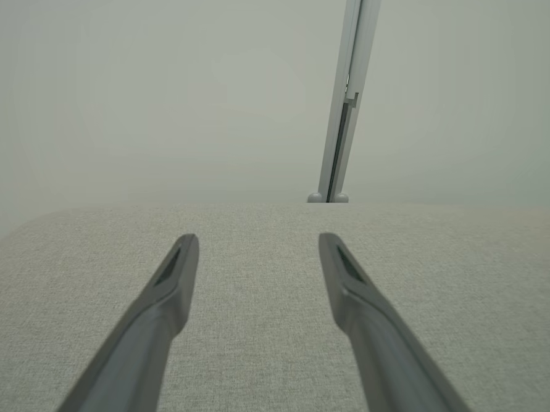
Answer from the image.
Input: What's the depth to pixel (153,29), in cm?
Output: 63.1cm
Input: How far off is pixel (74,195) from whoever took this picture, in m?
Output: 0.775m
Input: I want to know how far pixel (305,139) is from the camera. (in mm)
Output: 779mm
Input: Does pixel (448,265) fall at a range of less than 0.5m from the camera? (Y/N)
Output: Y
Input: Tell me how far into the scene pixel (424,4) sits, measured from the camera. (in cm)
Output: 66.3cm
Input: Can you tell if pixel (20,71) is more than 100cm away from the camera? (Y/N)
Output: N
